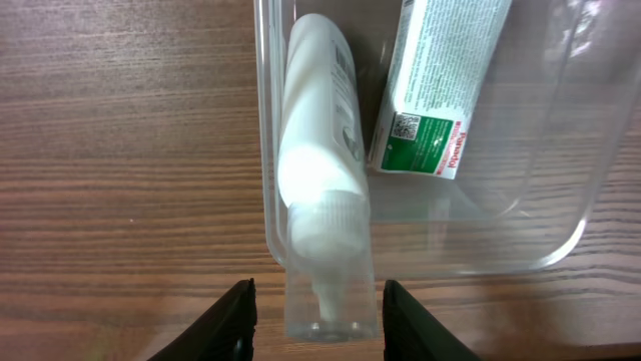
Operator: Do we move right or left to line up with the container located at (x=495, y=221)?
Robot: Right
Operator: How far forward, along the gripper's axis, is the container located at (x=495, y=221) from the tips of the jaws? (in centimeters) A rough figure will do.
Robot: 14 centimetres
